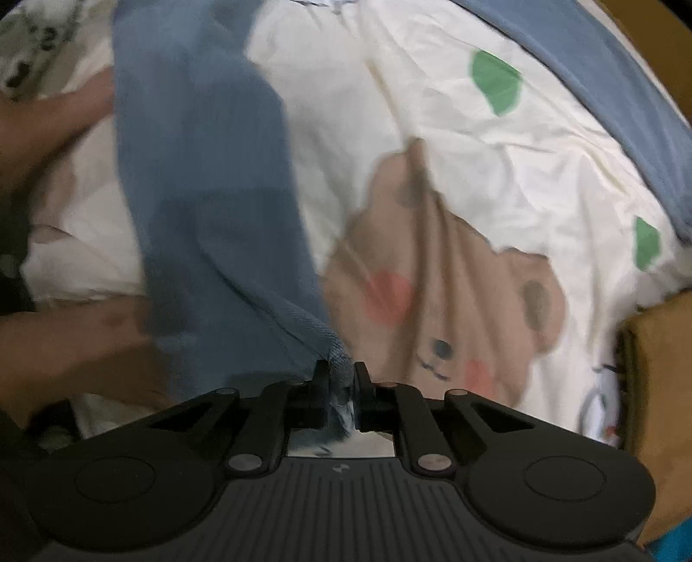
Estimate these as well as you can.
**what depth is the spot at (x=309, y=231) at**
Depth: 0.212 m.

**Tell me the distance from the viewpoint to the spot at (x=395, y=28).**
Close to 0.218 m.

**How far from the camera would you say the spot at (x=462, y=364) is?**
Maybe 0.204 m.

